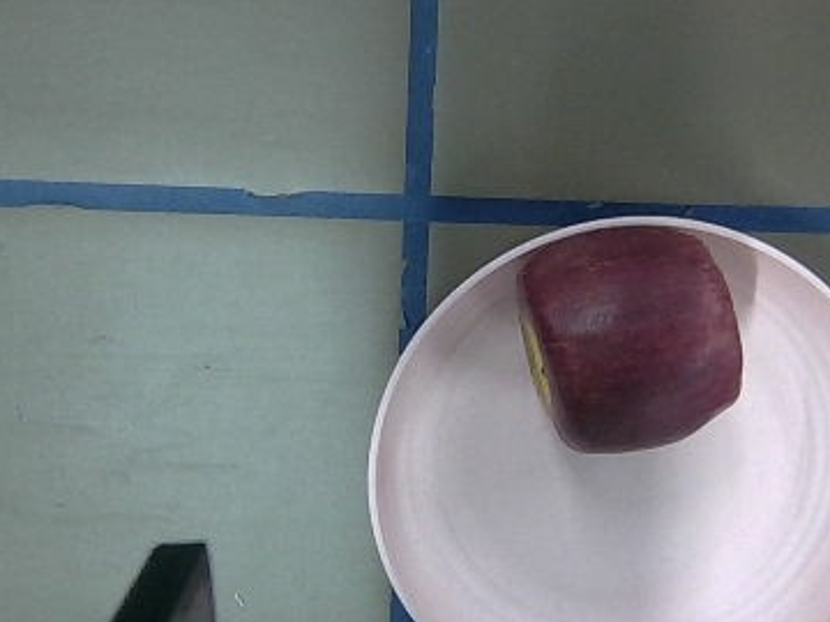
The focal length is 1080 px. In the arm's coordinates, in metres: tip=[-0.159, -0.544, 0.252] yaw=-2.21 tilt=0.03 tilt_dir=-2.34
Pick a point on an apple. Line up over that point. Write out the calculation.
Apple: pixel (630, 332)
Where the gripper would land: (486, 285)
Offset right in the picture ≈ 0.043 m
Offset up in the picture ≈ -0.007 m
Picture right, in the arm's axes = (cos(yaw), sin(yaw)) = (cos(-2.21), sin(-2.21)) = (-0.597, -0.803)
Picture up, in the arm's axes = (-sin(yaw), cos(yaw)) = (0.803, -0.597)
Move = offset right × picture right + offset up × picture up = 0.043 × (-0.597, -0.803) + (-0.007) × (0.803, -0.597) = (-0.031, -0.030) m
Target = tip + move = (-0.159, -0.544) + (-0.031, -0.030) = (-0.190, -0.574) m
Distance to move = √((-0.031)² + (-0.030)²) = 0.043 m
Lined up before the move (within 0.02 m)? 0.043 ≥ 0.02, so no
